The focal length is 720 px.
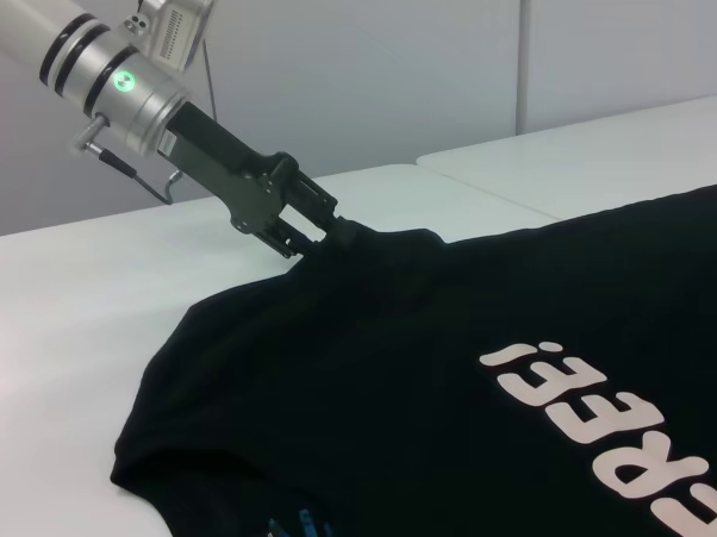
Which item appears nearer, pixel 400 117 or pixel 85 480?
pixel 85 480

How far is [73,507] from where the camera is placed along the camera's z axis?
0.340 metres

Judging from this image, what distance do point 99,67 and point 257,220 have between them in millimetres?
142

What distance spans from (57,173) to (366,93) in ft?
1.268

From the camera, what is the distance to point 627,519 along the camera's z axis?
0.300 meters

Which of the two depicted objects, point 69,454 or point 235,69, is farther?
point 235,69

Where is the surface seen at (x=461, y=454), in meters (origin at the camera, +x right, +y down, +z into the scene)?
(0.050, 0.089, 0.347)

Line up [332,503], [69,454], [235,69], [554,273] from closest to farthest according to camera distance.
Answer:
[332,503] < [69,454] < [554,273] < [235,69]

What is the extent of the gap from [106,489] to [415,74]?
70.9 cm

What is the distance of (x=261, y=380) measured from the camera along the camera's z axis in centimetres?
42.0

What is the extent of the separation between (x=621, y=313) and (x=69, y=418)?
1.122 feet

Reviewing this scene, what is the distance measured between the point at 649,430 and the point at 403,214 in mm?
373

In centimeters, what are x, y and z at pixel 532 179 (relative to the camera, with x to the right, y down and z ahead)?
(18.5, -9.5, 76.7)

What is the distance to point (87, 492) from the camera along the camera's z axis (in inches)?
13.75

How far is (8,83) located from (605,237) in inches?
25.75

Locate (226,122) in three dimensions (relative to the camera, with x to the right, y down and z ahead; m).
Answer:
(-0.161, -0.179, 0.888)

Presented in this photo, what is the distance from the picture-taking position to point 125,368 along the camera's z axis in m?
0.456

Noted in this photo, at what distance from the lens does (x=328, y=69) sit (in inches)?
35.40

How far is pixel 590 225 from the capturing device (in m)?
0.611

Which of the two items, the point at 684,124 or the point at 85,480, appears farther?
the point at 684,124

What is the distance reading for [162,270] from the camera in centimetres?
59.8

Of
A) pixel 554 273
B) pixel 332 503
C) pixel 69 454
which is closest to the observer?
pixel 332 503

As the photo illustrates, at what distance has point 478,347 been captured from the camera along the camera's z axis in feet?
1.443
